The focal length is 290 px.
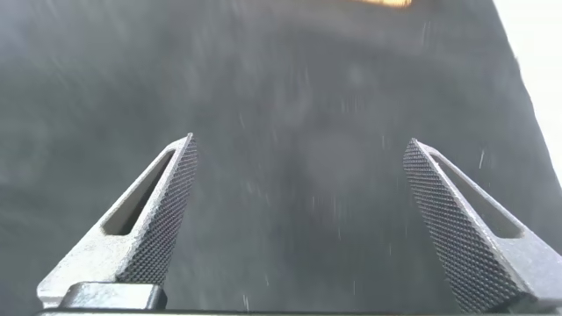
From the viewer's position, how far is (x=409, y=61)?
0.993 ft

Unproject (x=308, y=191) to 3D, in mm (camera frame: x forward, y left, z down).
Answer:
(228, -23, 25)

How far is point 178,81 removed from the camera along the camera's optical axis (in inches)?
10.26

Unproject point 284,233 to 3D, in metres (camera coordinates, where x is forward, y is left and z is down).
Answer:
(0.212, -0.004, 0.054)

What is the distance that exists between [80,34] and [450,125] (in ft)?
1.200

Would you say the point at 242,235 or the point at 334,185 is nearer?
the point at 242,235

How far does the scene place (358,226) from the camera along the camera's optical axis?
0.220 m

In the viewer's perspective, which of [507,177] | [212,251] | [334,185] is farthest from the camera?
[507,177]

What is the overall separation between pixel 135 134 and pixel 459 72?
328mm

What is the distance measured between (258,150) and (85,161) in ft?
0.442

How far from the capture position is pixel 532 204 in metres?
0.245

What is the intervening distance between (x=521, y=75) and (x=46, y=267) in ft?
1.543

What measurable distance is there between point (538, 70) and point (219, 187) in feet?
1.231

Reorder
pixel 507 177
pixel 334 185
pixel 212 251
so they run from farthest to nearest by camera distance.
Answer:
pixel 507 177 → pixel 334 185 → pixel 212 251

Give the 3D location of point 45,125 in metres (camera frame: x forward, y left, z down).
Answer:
(0.229, 0.190, -0.029)

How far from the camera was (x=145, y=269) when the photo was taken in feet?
0.273

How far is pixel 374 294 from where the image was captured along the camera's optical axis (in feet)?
0.660

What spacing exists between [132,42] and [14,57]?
0.325 feet

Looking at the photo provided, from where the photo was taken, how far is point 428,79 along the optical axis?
29.5 centimetres

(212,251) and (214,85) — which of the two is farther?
(214,85)

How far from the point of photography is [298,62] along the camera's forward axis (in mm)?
286

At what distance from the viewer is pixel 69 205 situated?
0.671 feet
